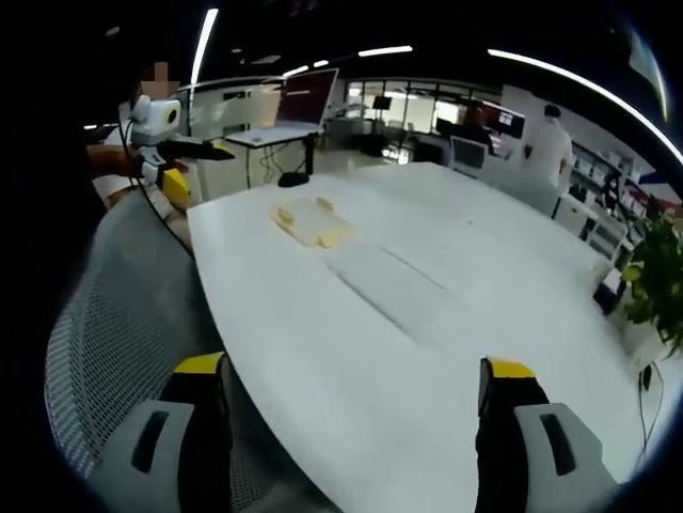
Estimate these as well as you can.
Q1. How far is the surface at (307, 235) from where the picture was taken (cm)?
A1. roughly 40.6 cm

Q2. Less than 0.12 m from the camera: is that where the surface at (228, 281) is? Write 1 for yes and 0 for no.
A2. 0

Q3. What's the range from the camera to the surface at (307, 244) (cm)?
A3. roughly 38.7 cm

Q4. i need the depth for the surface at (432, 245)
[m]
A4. roughly 0.422 m

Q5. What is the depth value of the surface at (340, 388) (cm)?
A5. roughly 19.9 cm

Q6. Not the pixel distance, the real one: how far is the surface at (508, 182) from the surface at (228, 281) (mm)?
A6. roughly 1202 mm

